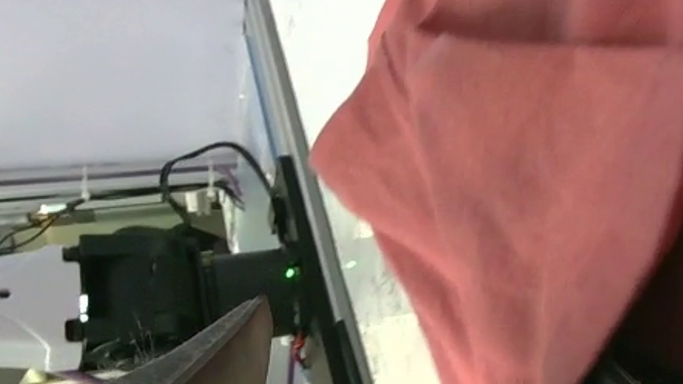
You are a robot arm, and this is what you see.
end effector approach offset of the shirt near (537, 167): 1.5 cm
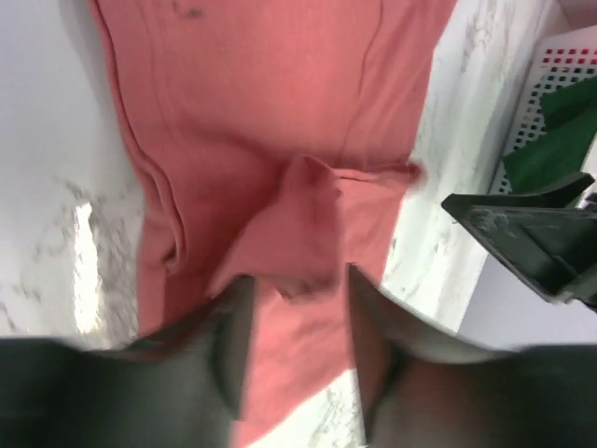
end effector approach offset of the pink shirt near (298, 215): 5.5 cm
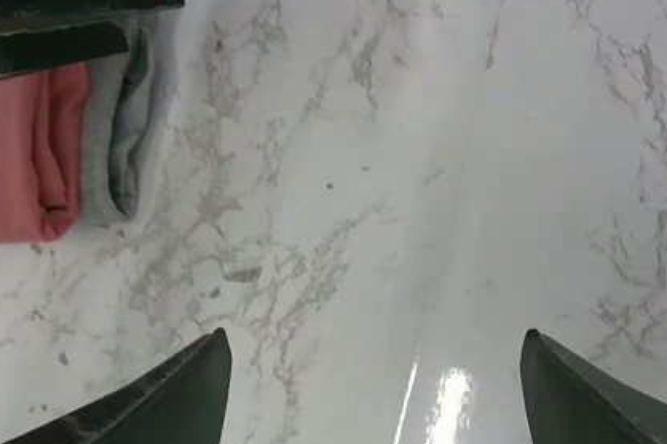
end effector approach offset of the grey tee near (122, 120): 24.9 cm
